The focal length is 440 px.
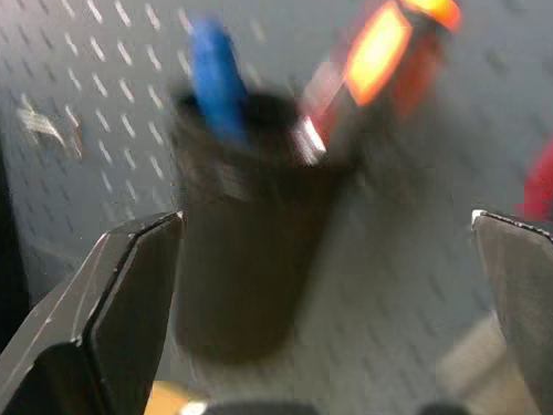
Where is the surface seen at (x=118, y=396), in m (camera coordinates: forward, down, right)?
(0.072, 0.030, -0.025)

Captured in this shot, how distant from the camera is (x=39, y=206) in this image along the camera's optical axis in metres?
0.370

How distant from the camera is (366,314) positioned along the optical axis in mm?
263

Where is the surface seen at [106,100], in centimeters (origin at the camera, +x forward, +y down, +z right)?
(29.3, -7.2, -11.3)

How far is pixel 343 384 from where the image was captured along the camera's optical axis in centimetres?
29.0

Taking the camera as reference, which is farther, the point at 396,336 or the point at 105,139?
the point at 105,139

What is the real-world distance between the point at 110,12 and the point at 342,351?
0.258m

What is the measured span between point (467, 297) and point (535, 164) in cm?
7.8

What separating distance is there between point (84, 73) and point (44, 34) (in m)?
0.041

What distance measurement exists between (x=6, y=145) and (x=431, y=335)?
0.354m

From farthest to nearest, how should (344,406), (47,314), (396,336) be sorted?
(344,406), (396,336), (47,314)

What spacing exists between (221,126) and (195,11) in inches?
4.33

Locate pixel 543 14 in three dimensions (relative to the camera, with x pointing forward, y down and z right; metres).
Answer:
(0.170, -0.079, 0.110)

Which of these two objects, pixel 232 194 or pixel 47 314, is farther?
pixel 232 194

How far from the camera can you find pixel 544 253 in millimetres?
79

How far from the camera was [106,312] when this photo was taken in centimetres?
6.8

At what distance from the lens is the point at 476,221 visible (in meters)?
0.108

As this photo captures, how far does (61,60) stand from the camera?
0.984 ft

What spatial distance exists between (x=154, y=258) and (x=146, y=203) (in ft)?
0.753

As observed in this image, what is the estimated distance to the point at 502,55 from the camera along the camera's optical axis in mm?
181

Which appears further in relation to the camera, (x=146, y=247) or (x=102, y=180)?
(x=102, y=180)

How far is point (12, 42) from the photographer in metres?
0.316

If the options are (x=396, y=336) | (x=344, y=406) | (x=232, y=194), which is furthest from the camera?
(x=344, y=406)
